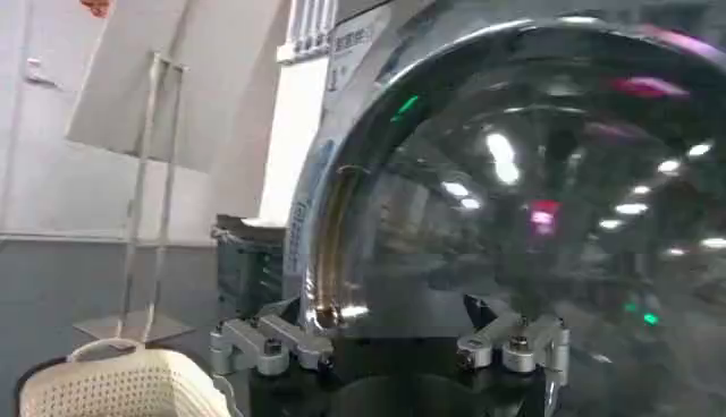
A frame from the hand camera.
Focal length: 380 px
Prompt: Estimate how far from the lens pixel 3,229 is.
Response: About 2.52 m

Prompt: Could you figure out which of pixel 160,351 and pixel 5,170 is farther away?
Response: Pixel 5,170

Prompt: Is pixel 153,339 less than 2 m from the camera? (Y/N)
Response: Y

Prompt: Report the depth value at pixel 286,104.
Response: About 2.17 m

Prompt: Range to pixel 92,17?
Response: About 2.71 m

Prompt: What is the Euclidean distance between pixel 3,229 and pixel 92,17?
Response: About 1.62 m

